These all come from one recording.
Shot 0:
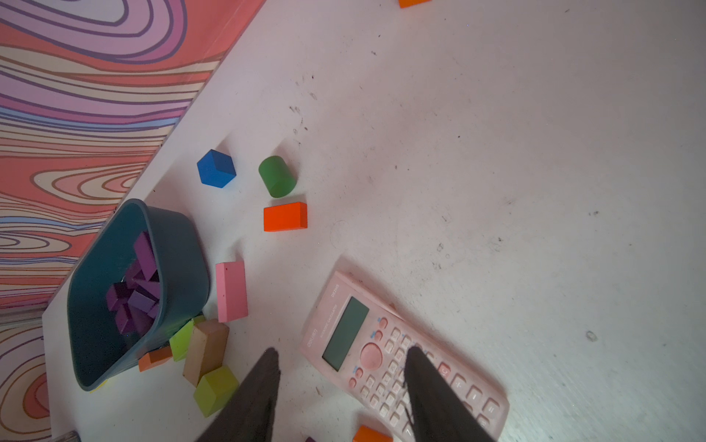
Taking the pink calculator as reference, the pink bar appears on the left side in the photo.
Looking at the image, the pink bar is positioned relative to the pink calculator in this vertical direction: up.
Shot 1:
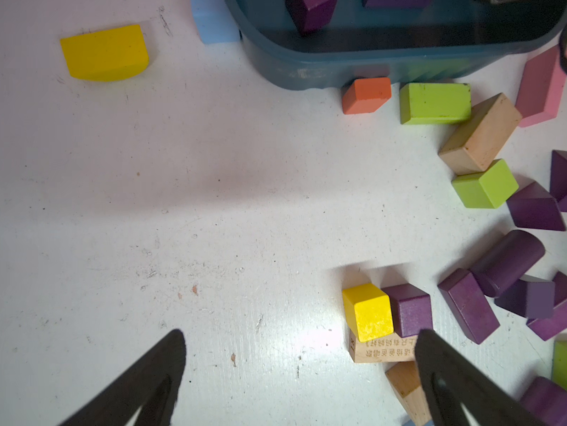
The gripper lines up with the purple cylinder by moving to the right.
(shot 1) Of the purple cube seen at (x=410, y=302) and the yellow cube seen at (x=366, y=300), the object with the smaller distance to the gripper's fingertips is the yellow cube.
